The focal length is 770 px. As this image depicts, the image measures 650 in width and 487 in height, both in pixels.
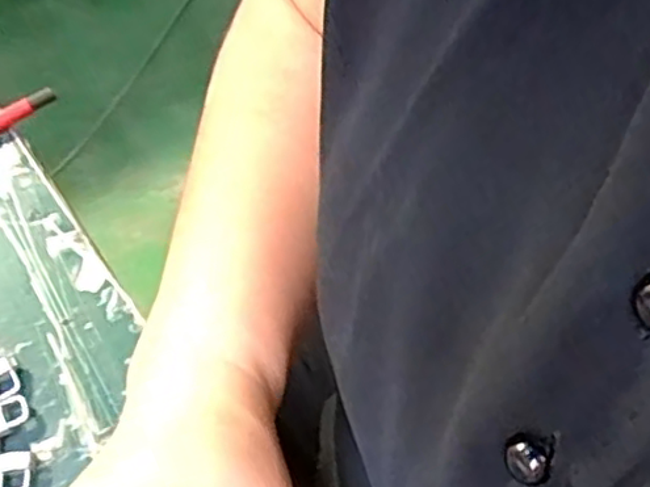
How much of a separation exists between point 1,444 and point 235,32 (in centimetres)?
19.6

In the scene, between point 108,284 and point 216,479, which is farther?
point 108,284

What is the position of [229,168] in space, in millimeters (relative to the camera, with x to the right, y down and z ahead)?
(-36, -28, 302)

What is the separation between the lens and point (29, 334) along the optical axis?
343mm

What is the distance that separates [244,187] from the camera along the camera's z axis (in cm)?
29.3

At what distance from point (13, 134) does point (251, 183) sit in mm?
177

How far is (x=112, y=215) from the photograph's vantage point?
1.312 m

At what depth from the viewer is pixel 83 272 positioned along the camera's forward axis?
0.360 m

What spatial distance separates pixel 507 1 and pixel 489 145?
30 millimetres

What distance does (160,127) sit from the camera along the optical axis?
1430 mm

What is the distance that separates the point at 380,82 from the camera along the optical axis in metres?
0.208

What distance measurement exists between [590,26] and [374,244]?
74 millimetres

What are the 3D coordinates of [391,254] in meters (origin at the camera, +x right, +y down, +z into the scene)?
(0.017, 0.003, 0.195)

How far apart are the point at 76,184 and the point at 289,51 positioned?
1.092 m

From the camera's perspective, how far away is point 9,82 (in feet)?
5.455

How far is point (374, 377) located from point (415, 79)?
7.6 centimetres

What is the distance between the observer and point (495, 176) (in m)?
0.169

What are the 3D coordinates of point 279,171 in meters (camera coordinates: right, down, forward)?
(-0.017, -0.026, 0.295)

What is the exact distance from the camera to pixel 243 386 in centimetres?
23.2
